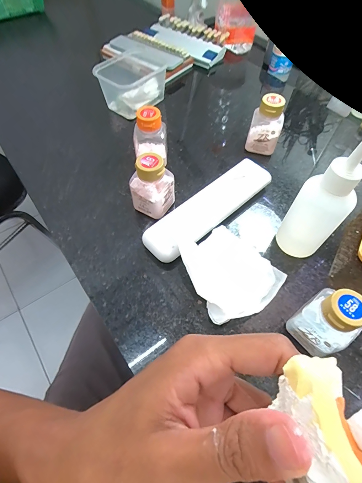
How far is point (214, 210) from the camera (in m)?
0.31
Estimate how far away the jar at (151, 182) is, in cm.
30.8
